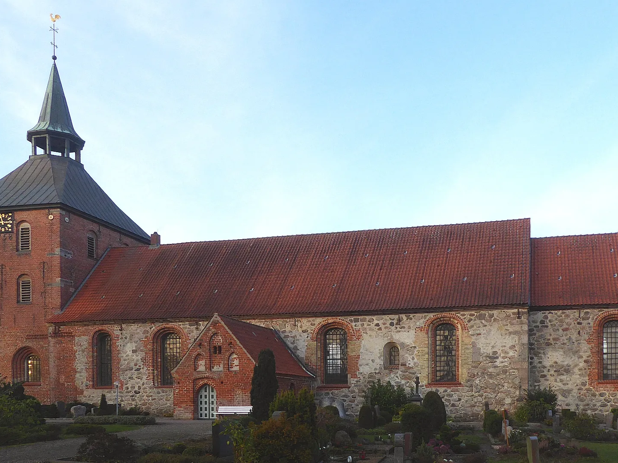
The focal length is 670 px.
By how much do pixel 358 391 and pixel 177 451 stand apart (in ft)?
32.4

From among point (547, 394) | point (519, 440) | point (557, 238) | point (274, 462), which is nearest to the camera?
point (274, 462)

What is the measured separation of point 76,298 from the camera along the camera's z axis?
2767 cm

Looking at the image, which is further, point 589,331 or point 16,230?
point 16,230

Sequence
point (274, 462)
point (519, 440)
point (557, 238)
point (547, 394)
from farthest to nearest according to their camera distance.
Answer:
point (557, 238)
point (547, 394)
point (519, 440)
point (274, 462)

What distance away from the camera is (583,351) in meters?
21.7

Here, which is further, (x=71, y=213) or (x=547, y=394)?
(x=71, y=213)

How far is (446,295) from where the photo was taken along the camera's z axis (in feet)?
75.0

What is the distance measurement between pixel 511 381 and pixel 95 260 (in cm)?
1823

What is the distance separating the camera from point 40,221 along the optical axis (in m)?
27.5

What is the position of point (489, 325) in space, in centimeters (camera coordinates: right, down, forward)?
(596, 311, 2205)

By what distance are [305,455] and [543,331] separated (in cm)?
1292

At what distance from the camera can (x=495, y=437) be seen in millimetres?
17381

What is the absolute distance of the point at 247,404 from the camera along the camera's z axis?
20979 millimetres

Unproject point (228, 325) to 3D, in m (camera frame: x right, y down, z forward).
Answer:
(-2.58, 3.03, 21.72)

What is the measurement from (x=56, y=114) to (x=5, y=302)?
28.0 ft

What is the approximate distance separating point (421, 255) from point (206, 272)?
8666 mm

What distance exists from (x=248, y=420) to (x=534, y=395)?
439 inches

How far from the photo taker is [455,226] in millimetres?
26309

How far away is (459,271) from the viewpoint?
78.1 ft

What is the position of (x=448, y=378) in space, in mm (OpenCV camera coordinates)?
(4698, 4957, 22561)

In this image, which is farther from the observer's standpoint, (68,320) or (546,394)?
(68,320)

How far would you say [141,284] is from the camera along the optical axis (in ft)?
90.1
